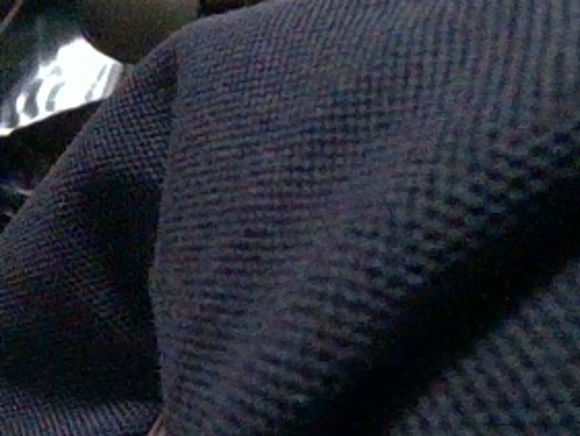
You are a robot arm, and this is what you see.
which one is more distant the spot at pixel (269, 296) or the spot at pixel (112, 304)
The spot at pixel (112, 304)
Between the spot at pixel (397, 118) and the spot at pixel (108, 406), how much farther out is the latter?
35 mm
What's the distance from my viewpoint to the spot at pixel (95, 333)?
98 mm
Would the spot at pixel (174, 296) be more than 30 mm from the camera in this shot? True or false?
True
How far would I have to move to get from the spot at pixel (442, 375) to the spot at pixel (397, 118) in a straight line?
19 mm
What distance is the spot at pixel (442, 375) from the camera at?
59 mm
